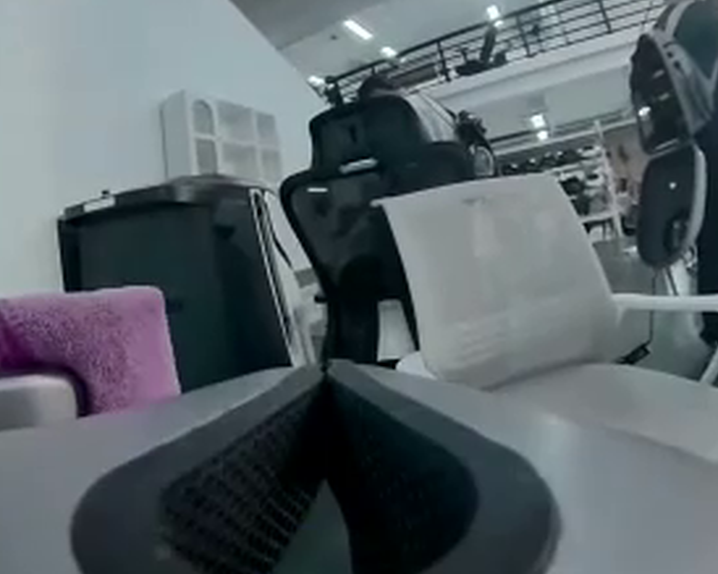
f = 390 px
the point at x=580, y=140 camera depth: 5.245m
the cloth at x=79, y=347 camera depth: 0.123m
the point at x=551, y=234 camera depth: 0.847m
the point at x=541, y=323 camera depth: 0.824m
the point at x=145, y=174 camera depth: 2.177m
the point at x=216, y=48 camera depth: 2.674m
